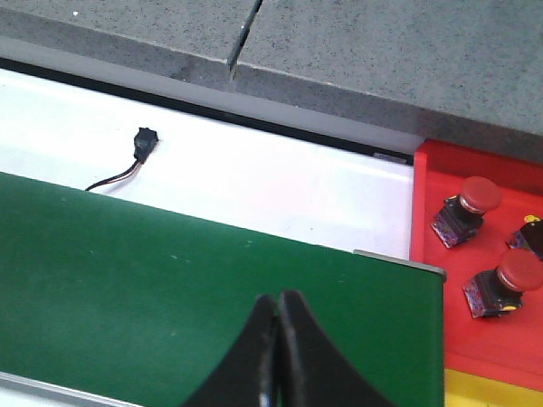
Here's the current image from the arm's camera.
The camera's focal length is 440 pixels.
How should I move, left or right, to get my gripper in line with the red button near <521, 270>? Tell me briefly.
Should be right.
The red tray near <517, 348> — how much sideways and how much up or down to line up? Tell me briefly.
About 8.6 in right and 7.6 in down.
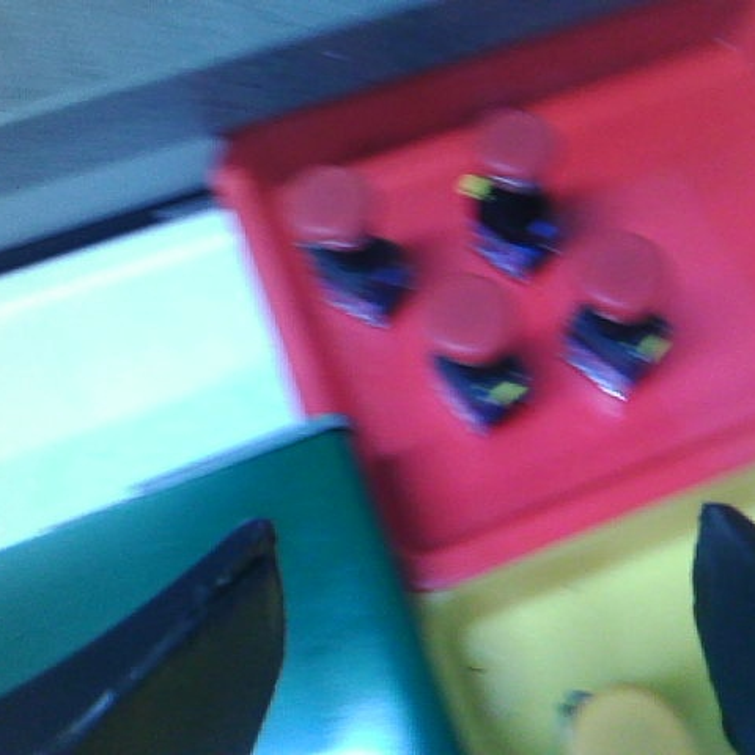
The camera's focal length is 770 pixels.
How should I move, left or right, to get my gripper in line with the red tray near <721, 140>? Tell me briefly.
Should be right.
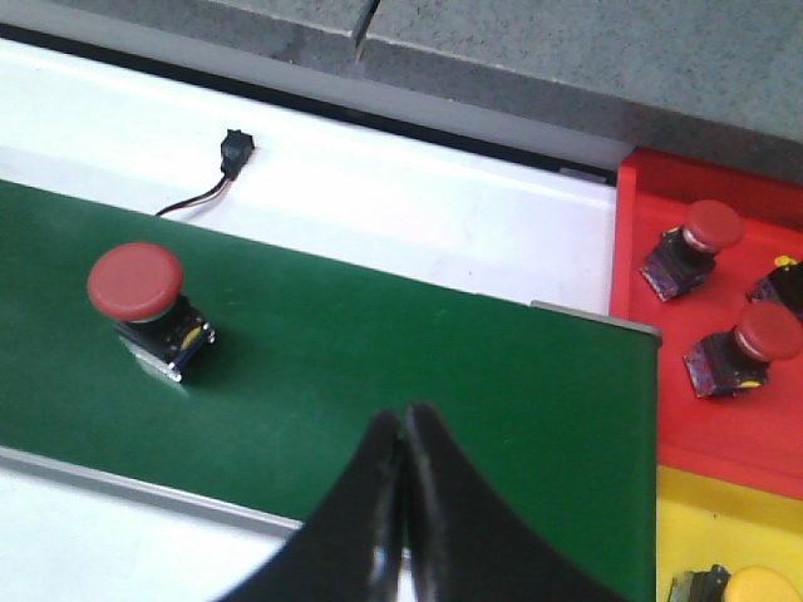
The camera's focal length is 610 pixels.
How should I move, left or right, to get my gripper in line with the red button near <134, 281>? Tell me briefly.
Should be left.
